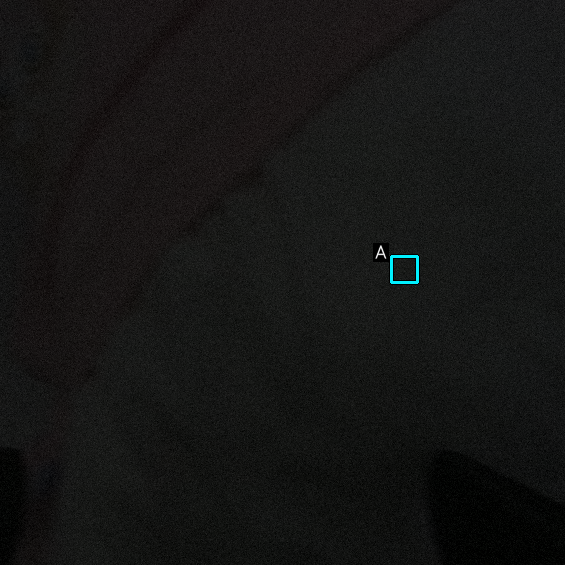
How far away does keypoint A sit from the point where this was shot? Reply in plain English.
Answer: 14.0 cm, roughly.
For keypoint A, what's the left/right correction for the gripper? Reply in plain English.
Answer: It comes to 4.1 cm to the right.
